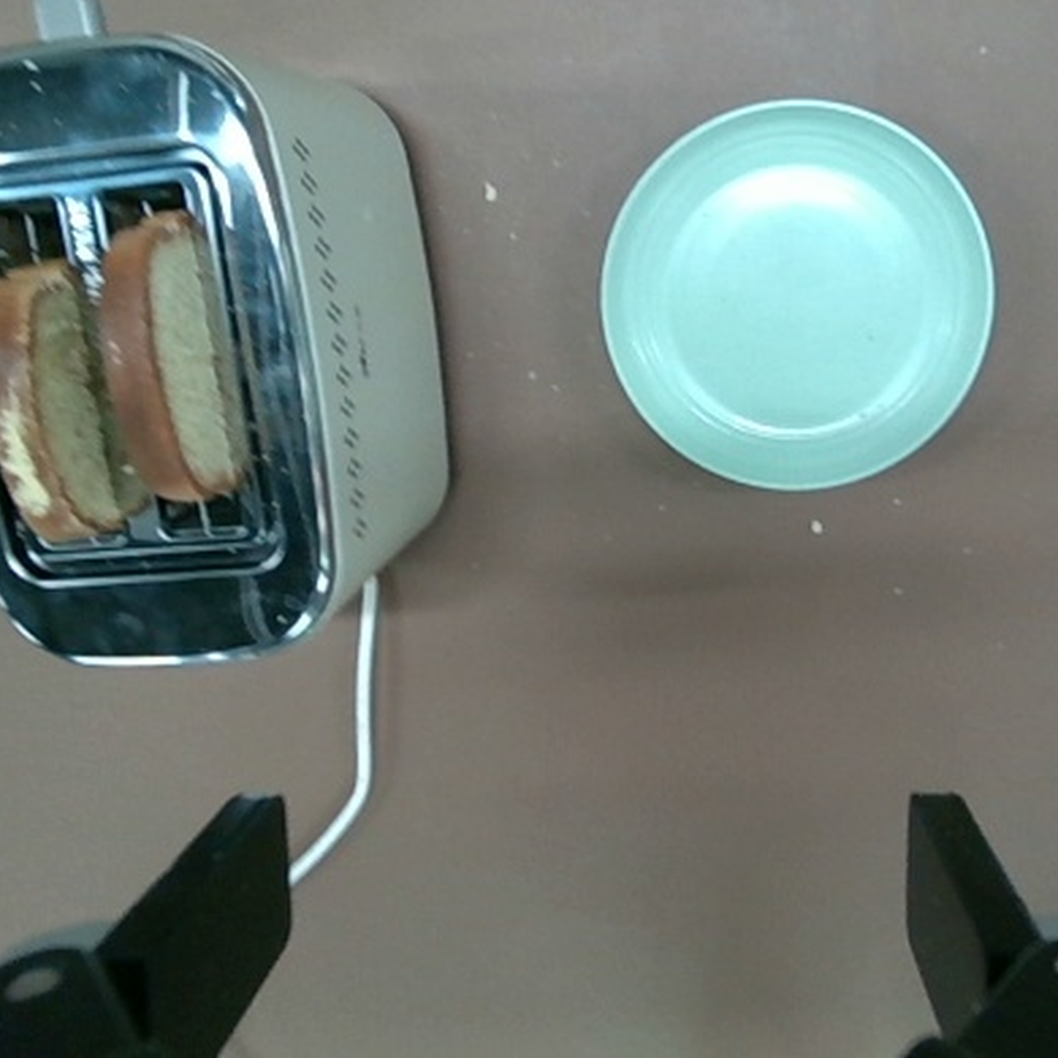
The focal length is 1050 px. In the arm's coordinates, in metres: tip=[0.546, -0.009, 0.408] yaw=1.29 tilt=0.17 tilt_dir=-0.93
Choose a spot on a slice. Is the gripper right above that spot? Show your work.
Slice: at (161, 324)
Where the gripper would land: (728, 363)
Gap right in the image ≈ -0.188 m
Gap up in the image ≈ 0.051 m
Image right, in the arm's axes = (cos(yaw), sin(yaw)) = (cos(1.29), sin(1.29)) = (0.277, 0.961)
Image up, in the arm's axes = (-sin(yaw), cos(yaw)) = (-0.961, 0.277)
Move = gap right × image right + gap up × image up = -0.188 × (0.277, 0.961) + 0.051 × (-0.961, 0.277) = (-0.101, -0.167) m
New position = tip + move = (0.546, -0.009) + (-0.101, -0.167) = (0.445, -0.176) m
Length of the move = √((-0.101)² + (-0.167)²) = 0.195 m
Lined up (within 0.02 m)? 0.195 ≥ 0.02, so no
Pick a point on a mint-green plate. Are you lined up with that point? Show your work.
Mint-green plate: at (801, 291)
Where the gripper would land: (728, 363)
Gap right in the image ≈ 0.039 m
Gap up in the image ≈ 0.037 m
Image right, in the arm's axes = (cos(yaw), sin(yaw)) = (cos(1.29), sin(1.29)) = (0.277, 0.961)
Image up, in the arm's axes = (-sin(yaw), cos(yaw)) = (-0.961, 0.277)
Move = gap right × image right + gap up × image up = 0.039 × (0.277, 0.961) + 0.037 × (-0.961, 0.277) = (-0.025, 0.048) m
New position = tip + move = (0.546, -0.009) + (-0.025, 0.048) = (0.521, 0.039) m
Length of the move = √((-0.025)² + 0.048²) = 0.054 m
Lined up (within 0.02 m)? 0.054 ≥ 0.02, so no
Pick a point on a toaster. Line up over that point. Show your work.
Toaster: at (42, 147)
Where the gripper would land: (728, 363)
Gap right in the image ≈ -0.249 m
Gap up in the image ≈ 0.113 m
Image right, in the arm's axes = (cos(yaw), sin(yaw)) = (cos(1.29), sin(1.29)) = (0.277, 0.961)
Image up, in the arm's axes = (-sin(yaw), cos(yaw)) = (-0.961, 0.277)
Move = gap right × image right + gap up × image up = -0.249 × (0.277, 0.961) + 0.113 × (-0.961, 0.277) = (-0.178, -0.208) m
New position = tip + move = (0.546, -0.009) + (-0.178, -0.208) = (0.368, -0.217) m
Length of the move = √((-0.178)² + (-0.208)²) = 0.274 m
Lined up already (within 0.02 m)? 0.274 ≥ 0.02, so no
